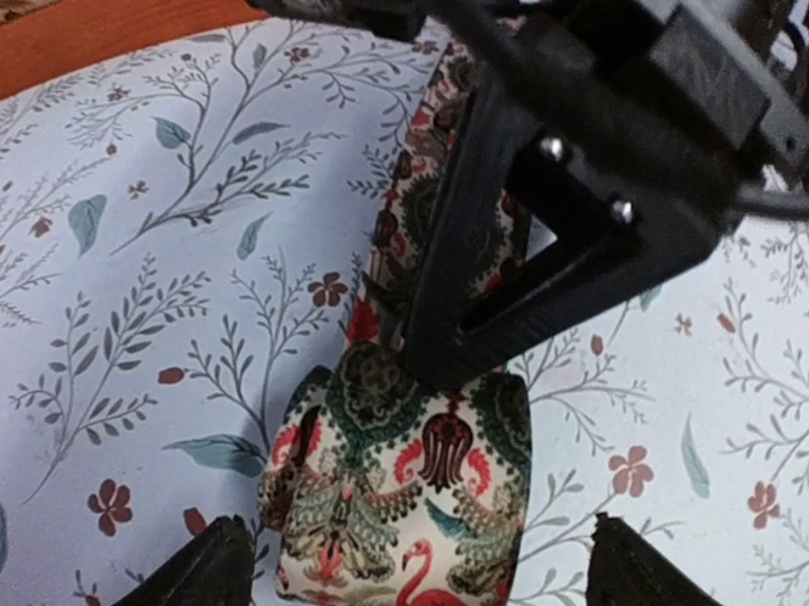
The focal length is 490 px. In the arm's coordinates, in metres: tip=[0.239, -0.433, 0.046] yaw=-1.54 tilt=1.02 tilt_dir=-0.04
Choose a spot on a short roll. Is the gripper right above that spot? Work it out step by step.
Short roll: pixel (394, 494)
Where the gripper would land: (418, 546)
Offset right in the image ≈ -0.005 m
Offset up in the image ≈ 0.010 m
Image right, in the arm's axes = (cos(yaw), sin(yaw)) = (cos(-1.54), sin(-1.54)) = (0.031, -1.000)
Image up, in the arm's axes = (-sin(yaw), cos(yaw)) = (1.000, 0.031)
Move = offset right · image right + offset up · image up = -0.005 · (0.031, -1.000) + 0.010 · (1.000, 0.031) = (0.010, 0.005) m
Goal = tip + move = (0.239, -0.433) + (0.010, 0.005) = (0.249, -0.428) m
Length of the move = √(0.010² + 0.005²) = 0.011 m
Lined up (within 0.02 m)? 0.011 < 0.02, so yes
